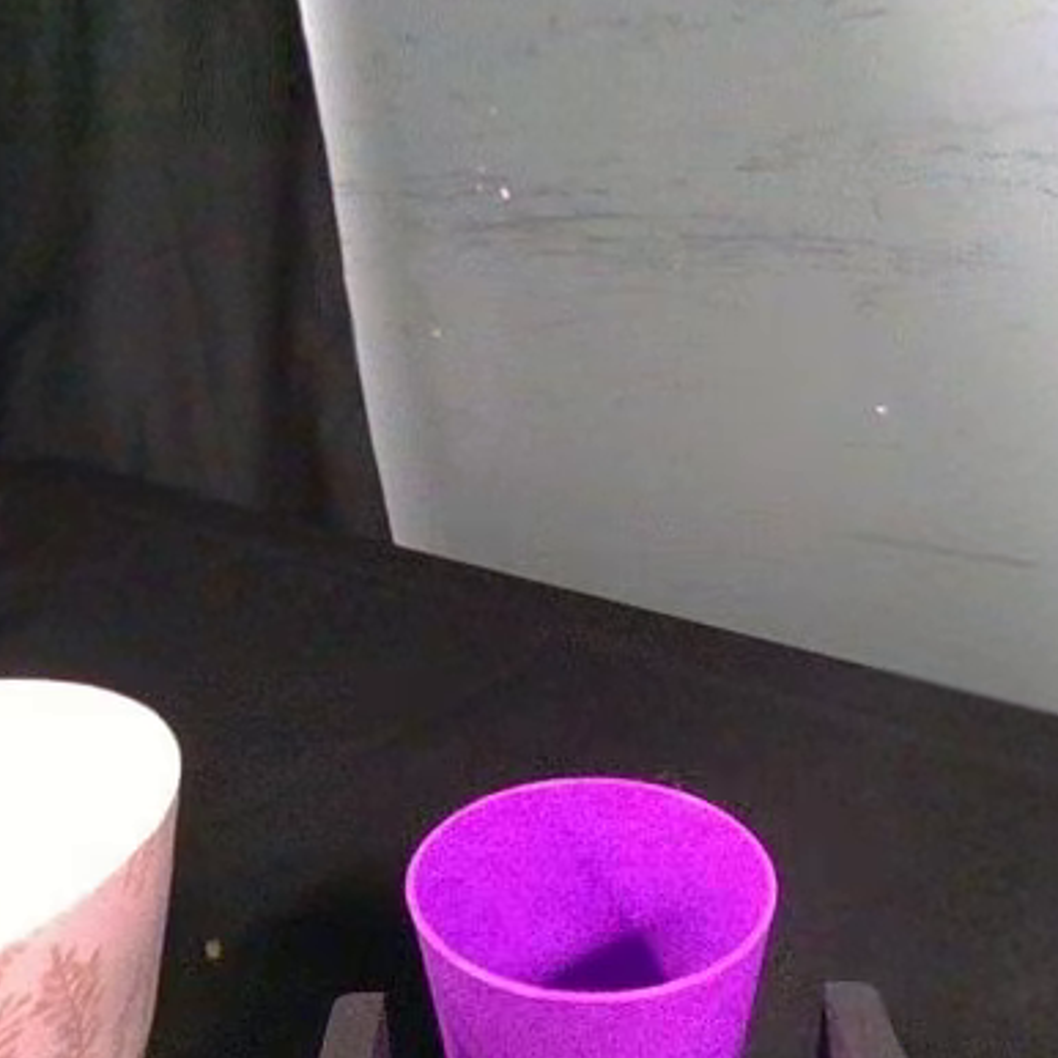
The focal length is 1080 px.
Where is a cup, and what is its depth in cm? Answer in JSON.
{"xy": [590, 914], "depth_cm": 22.5}
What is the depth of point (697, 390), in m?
0.79
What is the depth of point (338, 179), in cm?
94.8
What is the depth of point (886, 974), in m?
0.28
